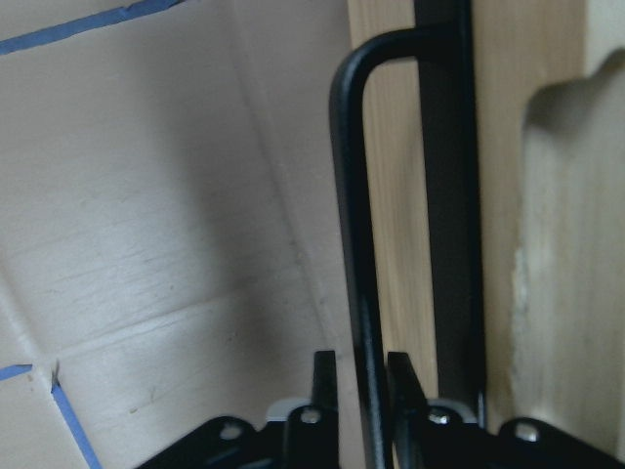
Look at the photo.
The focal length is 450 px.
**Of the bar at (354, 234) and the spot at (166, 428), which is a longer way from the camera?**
the spot at (166, 428)

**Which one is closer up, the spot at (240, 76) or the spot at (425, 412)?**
the spot at (425, 412)

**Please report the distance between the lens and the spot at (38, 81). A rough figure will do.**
13 inches

